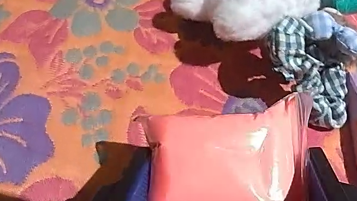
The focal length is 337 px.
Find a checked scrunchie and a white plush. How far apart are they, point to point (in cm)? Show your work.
Checked scrunchie: at (307, 58), depth ≈ 17.4 cm
White plush: at (247, 1), depth ≈ 18.2 cm
Offset across the image ≈ 4.4 cm
Depth offset = 18.2 - 17.4 = 0.8 cm
Total distance = √(offset across the image² + depth offset²) = √(4.4² + 0.8²) = 4.5 cm
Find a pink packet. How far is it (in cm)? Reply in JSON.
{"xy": [225, 168], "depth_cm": 10.8}
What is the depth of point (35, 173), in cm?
13.1
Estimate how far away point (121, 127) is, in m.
0.16
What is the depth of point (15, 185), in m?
0.12
